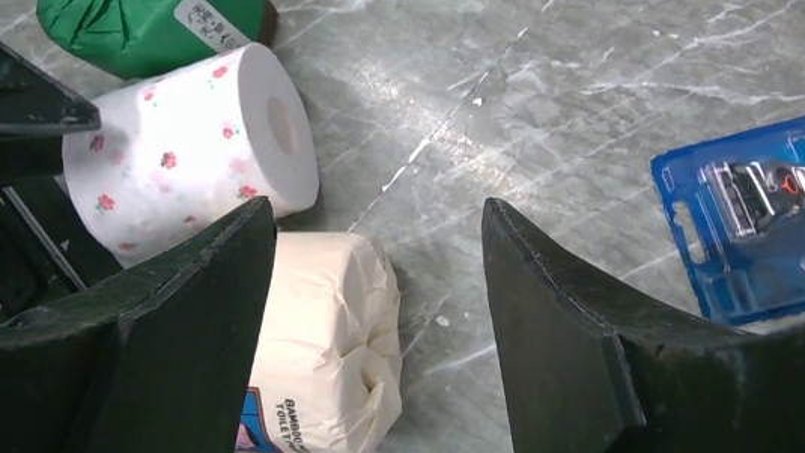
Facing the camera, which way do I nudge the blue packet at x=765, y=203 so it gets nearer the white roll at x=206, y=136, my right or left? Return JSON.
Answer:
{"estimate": "right"}
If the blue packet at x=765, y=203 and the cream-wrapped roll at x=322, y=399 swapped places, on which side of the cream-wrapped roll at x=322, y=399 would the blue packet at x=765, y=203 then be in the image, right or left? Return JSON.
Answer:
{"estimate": "left"}
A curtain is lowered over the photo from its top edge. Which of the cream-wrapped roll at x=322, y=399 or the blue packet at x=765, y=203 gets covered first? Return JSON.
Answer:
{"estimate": "the blue packet"}
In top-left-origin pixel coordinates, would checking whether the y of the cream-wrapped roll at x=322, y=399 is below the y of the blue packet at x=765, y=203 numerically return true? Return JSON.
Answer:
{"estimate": "no"}
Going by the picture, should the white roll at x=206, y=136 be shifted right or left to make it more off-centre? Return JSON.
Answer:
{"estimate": "left"}
